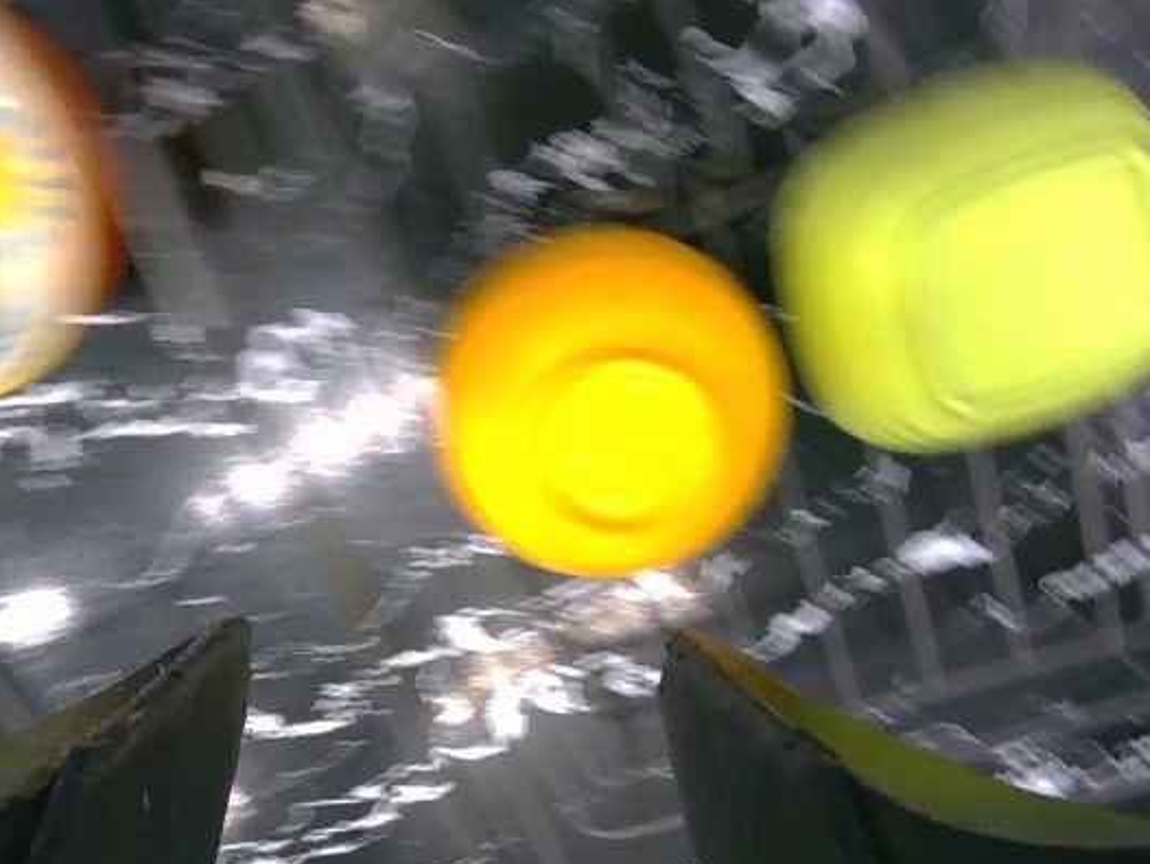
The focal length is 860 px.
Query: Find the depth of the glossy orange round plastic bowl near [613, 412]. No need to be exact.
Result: The depth is 23 cm.
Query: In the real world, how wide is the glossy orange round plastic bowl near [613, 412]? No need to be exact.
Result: 10 cm wide.
